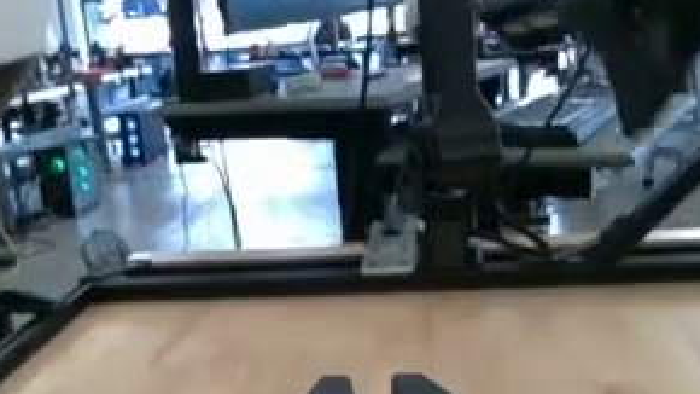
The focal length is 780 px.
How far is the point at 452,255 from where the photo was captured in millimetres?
743

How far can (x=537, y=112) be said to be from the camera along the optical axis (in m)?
1.076

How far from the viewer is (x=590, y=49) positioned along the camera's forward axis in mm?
415

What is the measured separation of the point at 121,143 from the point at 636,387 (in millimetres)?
4347

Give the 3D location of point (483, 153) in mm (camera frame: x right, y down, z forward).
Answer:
(118, -37, 712)

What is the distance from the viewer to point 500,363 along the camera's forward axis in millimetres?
572

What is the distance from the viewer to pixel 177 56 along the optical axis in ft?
4.194

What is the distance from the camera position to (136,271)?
803mm

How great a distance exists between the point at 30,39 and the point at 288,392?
0.318 metres

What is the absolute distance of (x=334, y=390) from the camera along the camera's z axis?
0.324 ft

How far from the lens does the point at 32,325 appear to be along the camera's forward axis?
677 mm

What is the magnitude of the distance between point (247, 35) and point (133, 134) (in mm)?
3549

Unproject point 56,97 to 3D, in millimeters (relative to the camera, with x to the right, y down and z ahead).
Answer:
(-1610, -541, 4234)

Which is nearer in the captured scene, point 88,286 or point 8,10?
point 8,10

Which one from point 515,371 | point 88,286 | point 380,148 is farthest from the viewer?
point 380,148

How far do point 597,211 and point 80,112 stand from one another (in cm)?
383.7

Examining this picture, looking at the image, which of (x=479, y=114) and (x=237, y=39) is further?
(x=237, y=39)

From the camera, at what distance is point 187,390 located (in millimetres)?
563

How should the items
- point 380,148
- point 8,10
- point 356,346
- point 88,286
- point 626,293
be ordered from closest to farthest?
1. point 8,10
2. point 356,346
3. point 626,293
4. point 88,286
5. point 380,148

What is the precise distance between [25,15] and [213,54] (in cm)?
96.5

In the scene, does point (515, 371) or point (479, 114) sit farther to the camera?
point (479, 114)

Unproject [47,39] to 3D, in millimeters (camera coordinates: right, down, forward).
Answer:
(-133, -69, 339)

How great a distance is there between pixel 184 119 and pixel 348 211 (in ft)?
1.026
